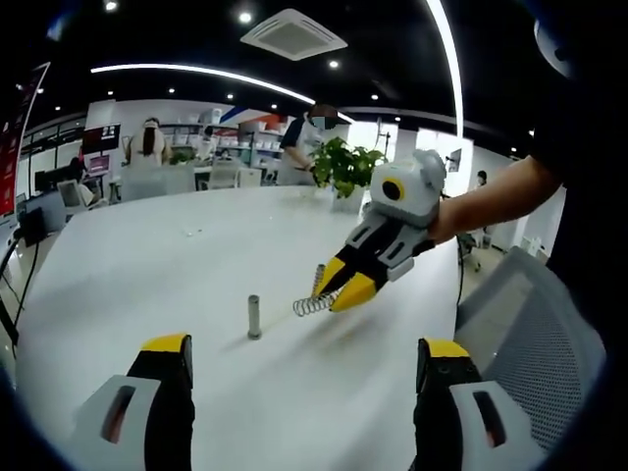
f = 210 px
Less than 10 centimeters between the lens and the pin seen at x=252, y=317? True or false? Answer unknown if you can't see it.
=> false
